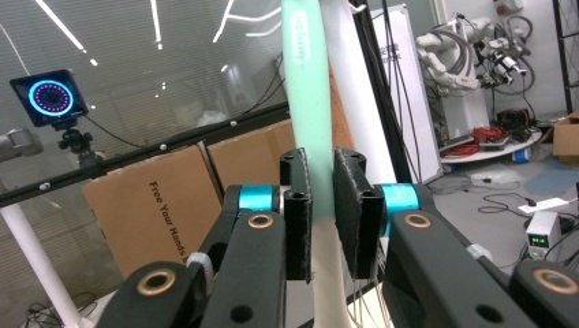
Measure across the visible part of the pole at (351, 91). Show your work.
True size ≈ 1.8 cm
Edge pixels: (340, 95), (371, 87)
Size in pixels = sqrt((371 - 340)^2 + (95 - 87)^2) = 32 px
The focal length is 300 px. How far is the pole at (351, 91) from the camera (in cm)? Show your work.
Distance from the camera = focal length * true size / size in pixels = 300 * 1.8 / 32 = 16.9 cm
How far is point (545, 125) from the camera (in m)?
2.37
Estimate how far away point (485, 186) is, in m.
2.11
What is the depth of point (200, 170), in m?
1.72
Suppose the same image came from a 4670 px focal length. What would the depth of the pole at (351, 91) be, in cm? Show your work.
Distance from the camera = focal length * true size / size in pixels = 4670 * 1.8 / 32 = 262.7 cm
